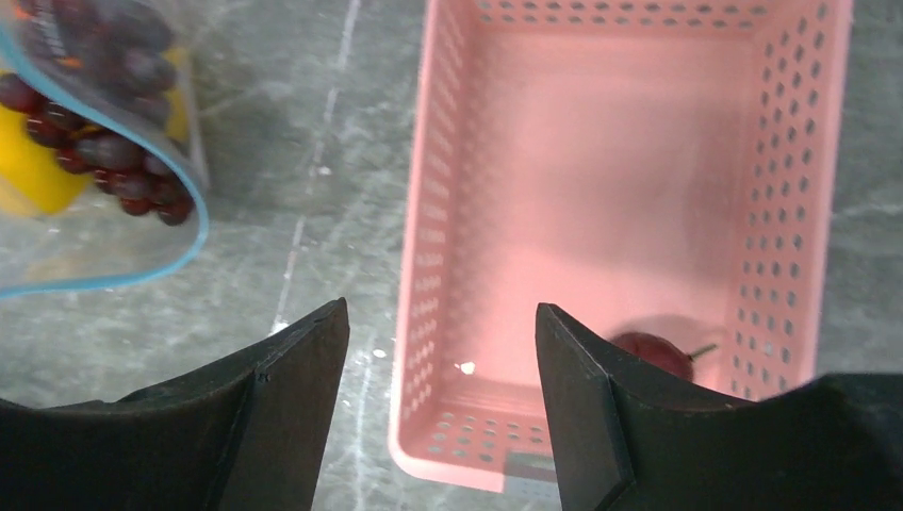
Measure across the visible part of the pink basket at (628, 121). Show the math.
True size ≈ 20.8 cm
Edges: (408, 222), (824, 260)
Apparent size = √((824 - 408)² + (260 - 222)²) = 418 px
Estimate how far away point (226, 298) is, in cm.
36.0
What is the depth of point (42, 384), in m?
0.385
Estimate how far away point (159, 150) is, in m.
0.218
